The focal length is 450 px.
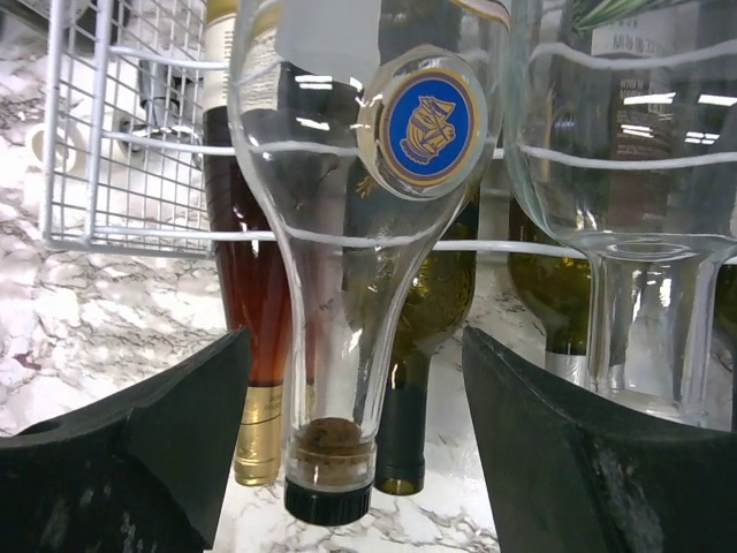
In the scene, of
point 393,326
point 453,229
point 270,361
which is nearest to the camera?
point 393,326

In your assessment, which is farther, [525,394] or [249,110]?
[249,110]

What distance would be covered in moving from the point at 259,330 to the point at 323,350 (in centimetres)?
13.2

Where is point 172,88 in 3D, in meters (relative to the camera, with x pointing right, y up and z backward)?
(-0.139, 0.133, -0.311)

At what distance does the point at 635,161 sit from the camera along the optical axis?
11.8 centimetres

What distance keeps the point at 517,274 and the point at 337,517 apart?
0.16 meters

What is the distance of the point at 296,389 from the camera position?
14.9 cm

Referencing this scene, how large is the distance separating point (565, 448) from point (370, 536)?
28.0cm

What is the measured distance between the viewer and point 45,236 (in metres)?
0.18

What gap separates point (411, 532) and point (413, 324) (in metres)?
0.16

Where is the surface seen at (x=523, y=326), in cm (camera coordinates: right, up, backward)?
(9.6, -3.0, -28.7)

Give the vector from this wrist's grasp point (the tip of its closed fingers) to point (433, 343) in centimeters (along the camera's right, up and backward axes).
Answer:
(3.8, -1.4, -9.0)

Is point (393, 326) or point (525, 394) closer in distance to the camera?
point (525, 394)

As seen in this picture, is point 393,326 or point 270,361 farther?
point 270,361

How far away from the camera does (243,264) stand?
10.22 inches

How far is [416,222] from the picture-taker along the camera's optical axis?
0.13m

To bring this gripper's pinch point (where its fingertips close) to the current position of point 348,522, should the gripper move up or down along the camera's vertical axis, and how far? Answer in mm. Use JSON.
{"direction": "down", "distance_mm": 55}

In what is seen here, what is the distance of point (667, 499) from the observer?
0.05 meters

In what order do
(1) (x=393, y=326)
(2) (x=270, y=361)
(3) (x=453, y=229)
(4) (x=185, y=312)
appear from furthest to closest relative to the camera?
(4) (x=185, y=312) > (2) (x=270, y=361) > (3) (x=453, y=229) > (1) (x=393, y=326)

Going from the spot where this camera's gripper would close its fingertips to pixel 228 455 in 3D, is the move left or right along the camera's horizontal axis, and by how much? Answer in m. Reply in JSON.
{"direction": "left", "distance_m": 0.034}

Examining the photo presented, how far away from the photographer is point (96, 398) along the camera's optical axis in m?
0.35

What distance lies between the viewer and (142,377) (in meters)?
0.34

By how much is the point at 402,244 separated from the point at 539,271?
4.96 inches

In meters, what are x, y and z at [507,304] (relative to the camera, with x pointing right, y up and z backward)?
(0.087, -0.016, -0.289)

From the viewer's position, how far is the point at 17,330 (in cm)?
36.2

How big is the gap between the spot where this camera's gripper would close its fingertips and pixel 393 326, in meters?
0.01
